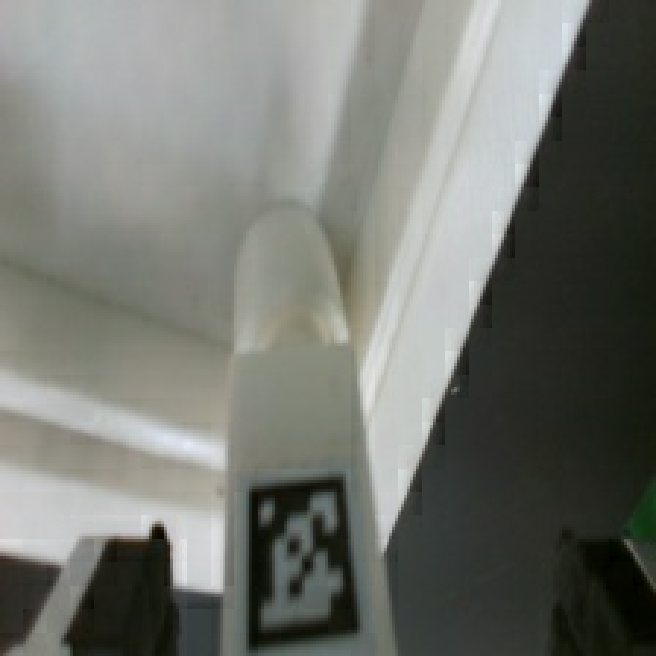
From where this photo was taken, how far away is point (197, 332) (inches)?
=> 6.6
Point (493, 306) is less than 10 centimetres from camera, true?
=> No
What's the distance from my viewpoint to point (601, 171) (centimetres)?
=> 17.8
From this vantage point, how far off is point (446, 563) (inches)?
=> 10.9
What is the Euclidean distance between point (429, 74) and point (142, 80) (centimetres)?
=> 8.2
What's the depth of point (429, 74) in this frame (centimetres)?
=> 13.0
